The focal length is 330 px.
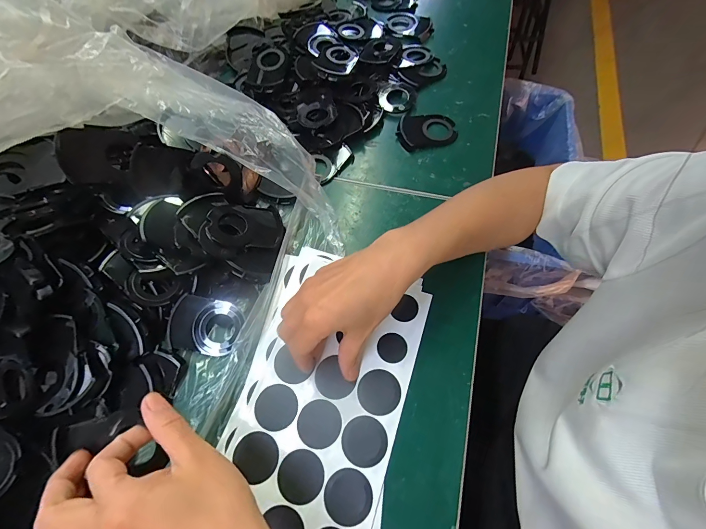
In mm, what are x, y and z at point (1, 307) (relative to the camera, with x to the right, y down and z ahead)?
(-304, 37, 287)

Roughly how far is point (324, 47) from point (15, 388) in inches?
21.39

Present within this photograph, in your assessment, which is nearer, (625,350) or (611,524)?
(611,524)

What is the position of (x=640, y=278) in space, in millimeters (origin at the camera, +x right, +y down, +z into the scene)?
(214, 10, 247)

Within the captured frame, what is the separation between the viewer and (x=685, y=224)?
21.5 centimetres

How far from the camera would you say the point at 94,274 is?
0.32 meters

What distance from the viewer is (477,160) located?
423 millimetres

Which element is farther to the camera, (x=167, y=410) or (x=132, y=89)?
(x=132, y=89)

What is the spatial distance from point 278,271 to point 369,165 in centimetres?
18.6

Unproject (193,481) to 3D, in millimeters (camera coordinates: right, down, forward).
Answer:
(-100, 136, 208)

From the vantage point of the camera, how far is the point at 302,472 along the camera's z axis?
0.940 ft

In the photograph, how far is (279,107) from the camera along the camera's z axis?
0.48 meters

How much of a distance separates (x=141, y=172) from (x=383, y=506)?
1.347 feet

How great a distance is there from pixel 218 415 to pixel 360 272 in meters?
0.19

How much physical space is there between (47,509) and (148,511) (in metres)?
0.07

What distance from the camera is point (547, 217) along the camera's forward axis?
1.060ft

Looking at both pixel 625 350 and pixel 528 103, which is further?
pixel 528 103

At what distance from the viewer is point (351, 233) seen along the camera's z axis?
1.290ft

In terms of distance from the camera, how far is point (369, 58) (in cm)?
49.0

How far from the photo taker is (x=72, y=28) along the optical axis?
35.9 centimetres

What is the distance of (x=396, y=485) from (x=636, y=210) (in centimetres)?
28.7

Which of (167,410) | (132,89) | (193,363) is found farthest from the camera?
(132,89)

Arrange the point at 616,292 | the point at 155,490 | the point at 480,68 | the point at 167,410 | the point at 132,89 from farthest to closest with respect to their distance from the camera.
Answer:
the point at 480,68 → the point at 132,89 → the point at 616,292 → the point at 167,410 → the point at 155,490
